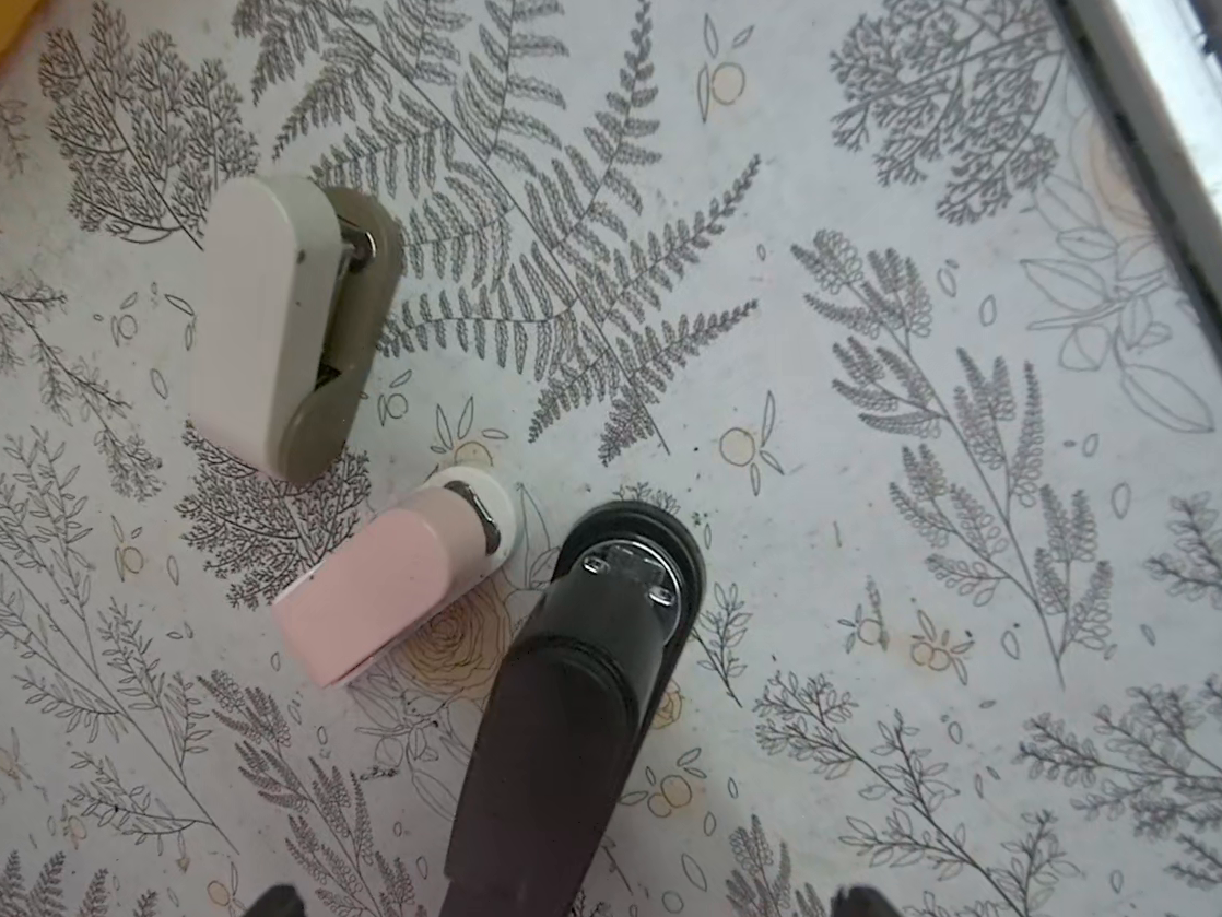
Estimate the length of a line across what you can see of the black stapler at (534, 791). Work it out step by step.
Actual span ≈ 2.8 cm
Edges: (469, 763), (608, 823)
Apparent span = √((608 − 469)² + (823 − 763)²) = 151 px
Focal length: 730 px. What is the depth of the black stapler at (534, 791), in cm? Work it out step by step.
Distance = focal length × actual span ÷ apparent span = 730 × 2.8 ÷ 151 = 13.5 cm
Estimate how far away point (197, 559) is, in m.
0.216
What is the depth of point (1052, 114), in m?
0.146
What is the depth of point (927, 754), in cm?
17.9
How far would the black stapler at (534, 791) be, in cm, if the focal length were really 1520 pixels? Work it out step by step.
Distance = focal length × actual span ÷ apparent span = 1520 × 2.8 ÷ 151 = 28.2 cm
